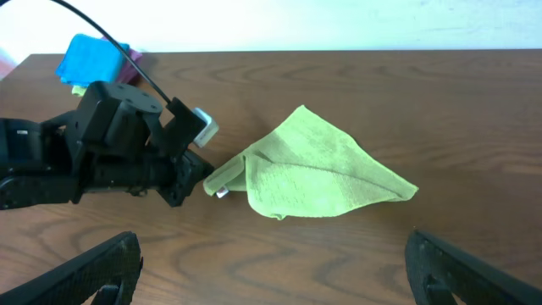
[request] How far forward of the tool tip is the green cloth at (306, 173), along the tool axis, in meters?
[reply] The green cloth at (306, 173): 0.358 m.
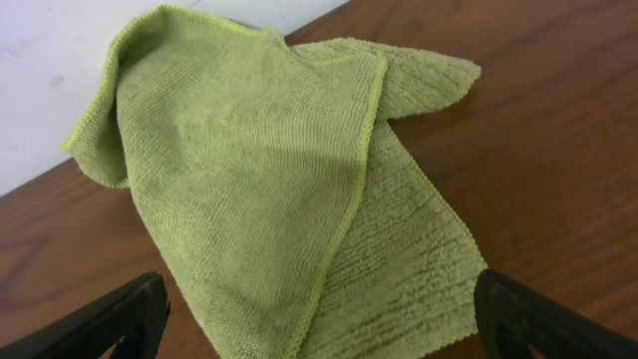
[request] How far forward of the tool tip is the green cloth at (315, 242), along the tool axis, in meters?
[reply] The green cloth at (315, 242): 0.058 m.
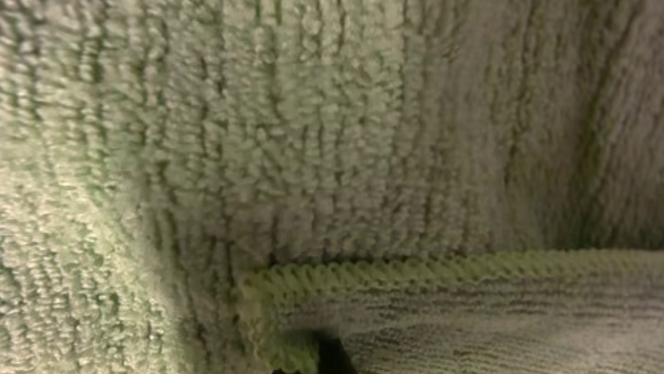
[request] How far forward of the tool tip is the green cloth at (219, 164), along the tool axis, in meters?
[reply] The green cloth at (219, 164): 0.007 m.
